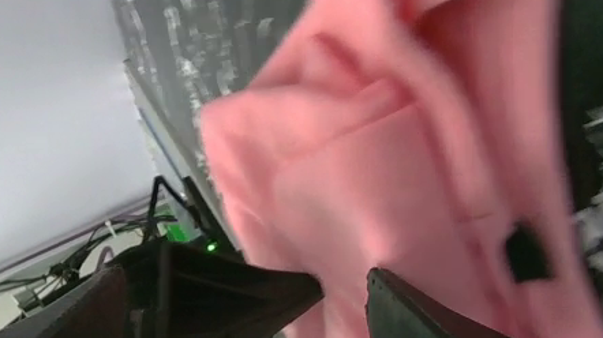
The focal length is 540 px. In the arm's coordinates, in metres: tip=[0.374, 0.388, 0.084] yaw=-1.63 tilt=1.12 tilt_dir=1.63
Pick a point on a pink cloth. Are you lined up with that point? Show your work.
Pink cloth: at (390, 142)
Where the gripper would land if lowered straight down: (360, 220)
Error right in the image ≈ -0.004 m
Error up in the image ≈ 0.029 m
Image right, in the arm's axes = (cos(yaw), sin(yaw)) = (cos(-1.63), sin(-1.63)) = (-0.059, -0.998)
Image up, in the arm's axes = (-sin(yaw), cos(yaw)) = (0.998, -0.059)
Move = error right × image right + error up × image up = -0.004 × (-0.059, -0.998) + 0.029 × (0.998, -0.059) = (0.029, 0.002) m
Target = tip + move = (0.374, 0.388) + (0.029, 0.002) = (0.403, 0.390) m
Distance to move = √(0.029² + 0.002²) = 0.029 m
Lined up (within 0.02 m)? 0.029 ≥ 0.02, so no
